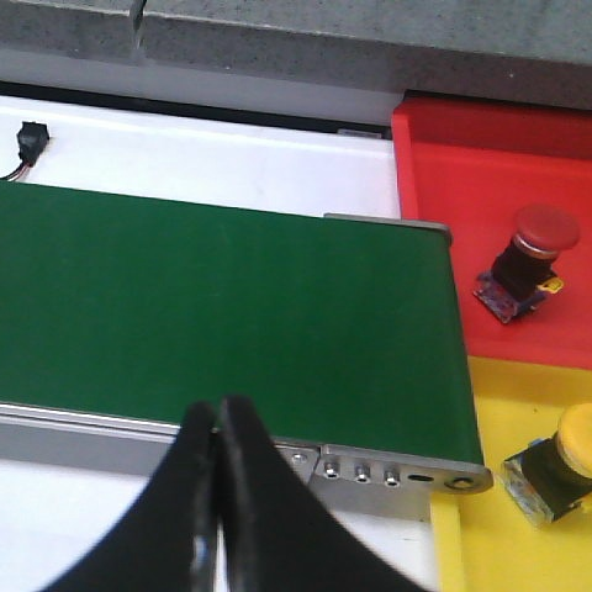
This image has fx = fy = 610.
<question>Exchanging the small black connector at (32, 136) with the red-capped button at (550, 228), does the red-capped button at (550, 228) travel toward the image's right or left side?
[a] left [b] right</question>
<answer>a</answer>
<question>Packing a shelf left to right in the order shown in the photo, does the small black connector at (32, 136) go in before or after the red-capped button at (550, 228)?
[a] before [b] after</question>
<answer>a</answer>
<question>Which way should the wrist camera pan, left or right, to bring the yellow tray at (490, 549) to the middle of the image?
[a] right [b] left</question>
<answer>a</answer>
